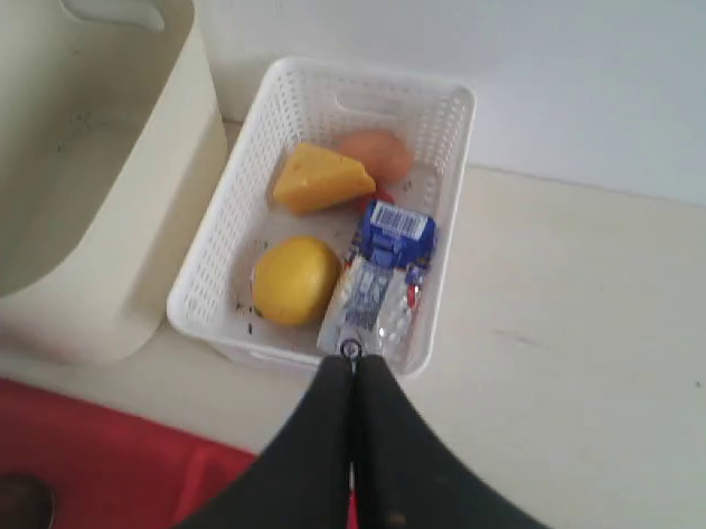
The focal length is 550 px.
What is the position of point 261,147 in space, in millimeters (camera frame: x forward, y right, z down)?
(384, -64, -82)

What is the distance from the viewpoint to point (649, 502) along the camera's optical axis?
13.16 inches

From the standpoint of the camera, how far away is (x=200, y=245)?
1.059 feet

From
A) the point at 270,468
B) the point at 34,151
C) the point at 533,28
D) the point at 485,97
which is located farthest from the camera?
the point at 34,151

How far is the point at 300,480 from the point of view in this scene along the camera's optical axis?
7.3cm

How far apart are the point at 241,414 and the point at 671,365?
28.4cm

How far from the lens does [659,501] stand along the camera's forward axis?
0.334 meters

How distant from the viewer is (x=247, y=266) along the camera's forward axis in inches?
15.95

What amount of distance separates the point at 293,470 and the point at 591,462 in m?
0.323

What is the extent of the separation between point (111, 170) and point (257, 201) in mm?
139

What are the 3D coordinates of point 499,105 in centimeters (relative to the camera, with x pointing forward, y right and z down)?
(37.9, 10.1, -11.0)

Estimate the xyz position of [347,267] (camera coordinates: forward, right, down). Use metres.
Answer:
(0.341, -0.003, 0.002)

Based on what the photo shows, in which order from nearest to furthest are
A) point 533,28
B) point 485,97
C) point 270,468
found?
point 270,468 → point 533,28 → point 485,97

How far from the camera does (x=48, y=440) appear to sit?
35.4 cm

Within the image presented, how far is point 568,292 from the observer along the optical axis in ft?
1.290

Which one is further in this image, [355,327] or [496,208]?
[496,208]

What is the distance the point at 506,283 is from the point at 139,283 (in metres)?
0.247

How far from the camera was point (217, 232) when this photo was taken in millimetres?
343

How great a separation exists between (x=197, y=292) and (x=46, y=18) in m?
0.243

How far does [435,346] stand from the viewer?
1.241 ft

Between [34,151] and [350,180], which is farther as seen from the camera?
[34,151]

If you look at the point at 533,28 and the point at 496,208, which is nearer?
the point at 533,28

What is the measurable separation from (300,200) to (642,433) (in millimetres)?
272
